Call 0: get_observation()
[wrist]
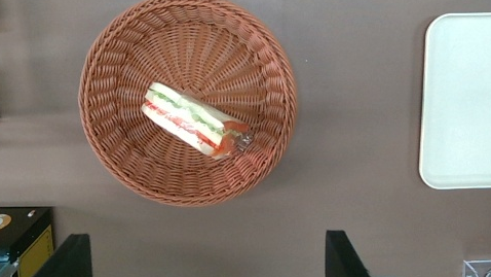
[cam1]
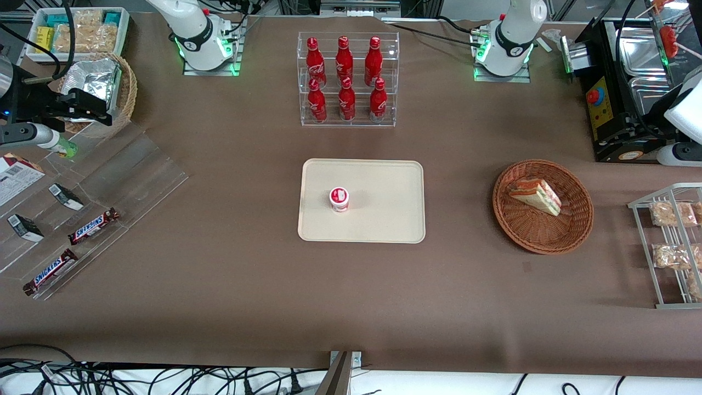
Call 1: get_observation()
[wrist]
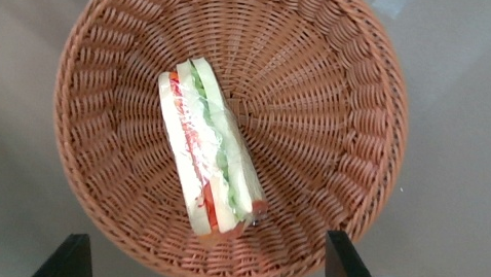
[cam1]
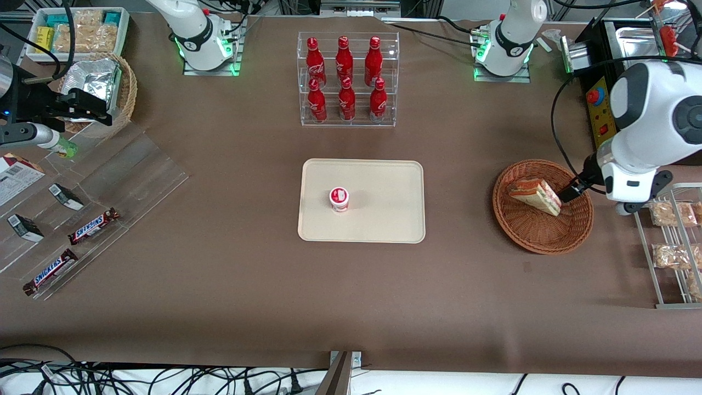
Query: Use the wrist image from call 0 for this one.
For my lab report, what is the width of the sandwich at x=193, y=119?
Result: 5 centimetres.
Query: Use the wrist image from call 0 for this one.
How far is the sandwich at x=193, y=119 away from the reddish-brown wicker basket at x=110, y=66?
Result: 15 centimetres.
